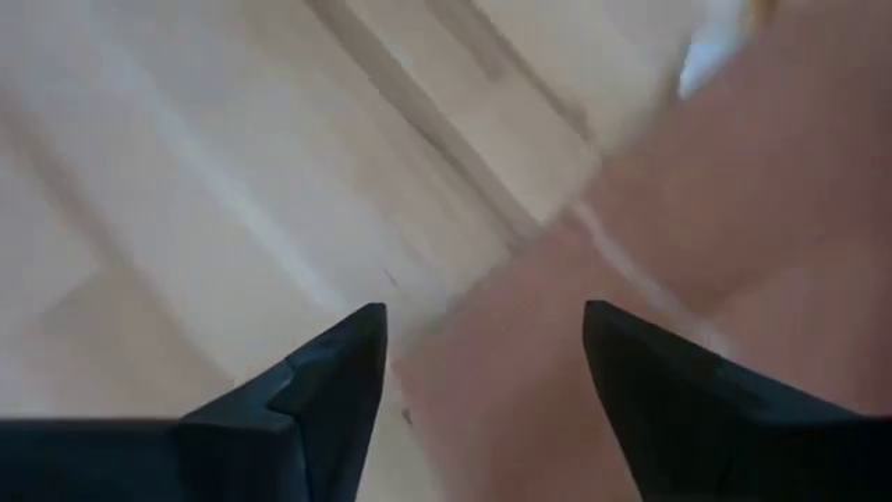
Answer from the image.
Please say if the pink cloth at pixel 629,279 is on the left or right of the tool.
Right
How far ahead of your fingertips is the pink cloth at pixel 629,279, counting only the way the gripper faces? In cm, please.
6.8 cm
